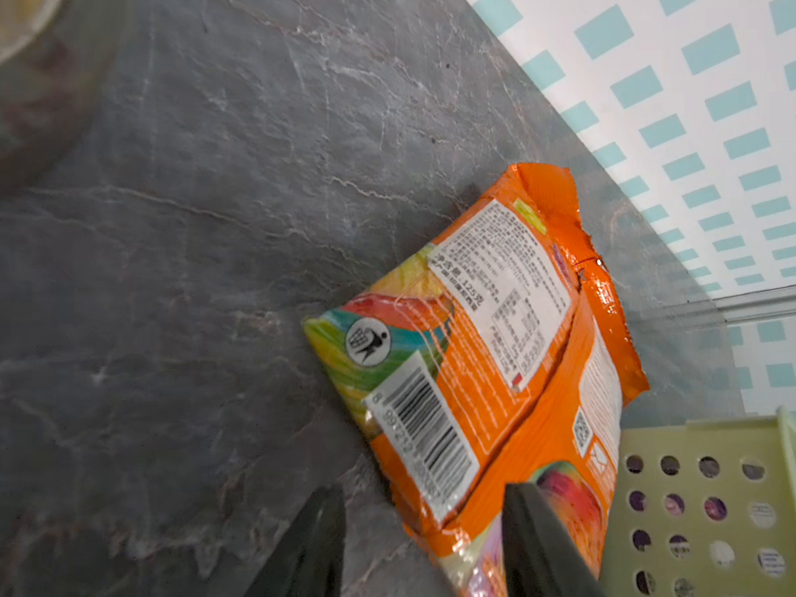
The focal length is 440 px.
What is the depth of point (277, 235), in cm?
12.3
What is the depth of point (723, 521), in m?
0.176
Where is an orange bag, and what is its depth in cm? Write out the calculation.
Pixel: (486, 373)
Edge pixels: (432, 241), (598, 564)
Size in the image = sqrt((598 - 432)^2 + (564 - 241)^2) = 363 px
Physical size ≈ 11.6 cm
Distance from the camera = focal length * physical size / size in the image = 440 * 11.6 / 363 = 14.1 cm
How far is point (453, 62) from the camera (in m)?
0.213
